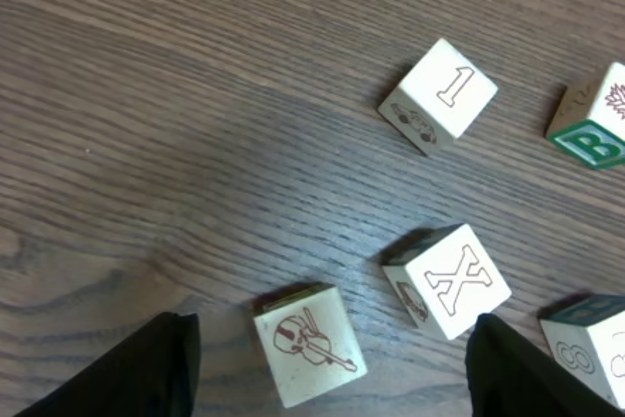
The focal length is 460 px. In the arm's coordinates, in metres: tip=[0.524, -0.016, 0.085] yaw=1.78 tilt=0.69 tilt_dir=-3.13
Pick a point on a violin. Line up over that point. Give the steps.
Violin: at (302, 341)
Spot straight below the gripper: (285, 317)
Offset right in the image ≈ 0.006 m
Offset up in the image ≈ -0.007 m
Image right, in the arm's axes = (cos(yaw), sin(yaw)) = (cos(1.78), sin(1.78)) = (-0.208, 0.978)
Image up, in the arm's axes = (-sin(yaw), cos(yaw)) = (-0.978, -0.208)
Move = offset right · image right + offset up · image up = 0.006 · (-0.208, 0.978) + (-0.007) · (-0.978, -0.208) = (0.006, 0.007) m
New position = tip + move = (0.524, -0.016) + (0.006, 0.007) = (0.530, -0.009) m
Distance to move = √(0.006² + 0.007²) = 0.009 m
Lined up before moving (within 0.02 m)? 0.009 < 0.02, so yes
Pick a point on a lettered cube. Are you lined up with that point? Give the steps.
Lettered cube: at (607, 339)
Spot straight below the gripper: (285, 317)
Offset right in the image ≈ 0.118 m
Offset up in the image ≈ -0.008 m
Image right, in the arm's axes = (cos(yaw), sin(yaw)) = (cos(1.78), sin(1.78)) = (-0.208, 0.978)
Image up, in the arm's axes = (-sin(yaw), cos(yaw)) = (-0.978, -0.208)
Move = offset right · image right + offset up · image up = 0.118 · (-0.208, 0.978) + (-0.008) · (-0.978, -0.208) = (-0.017, 0.117) m
New position = tip + move = (0.524, -0.016) + (-0.017, 0.117) = (0.507, 0.101) m
Distance to move = √((-0.017)² + 0.117²) = 0.118 m
Lined up (within 0.02 m)? 0.118 ≥ 0.02, so no
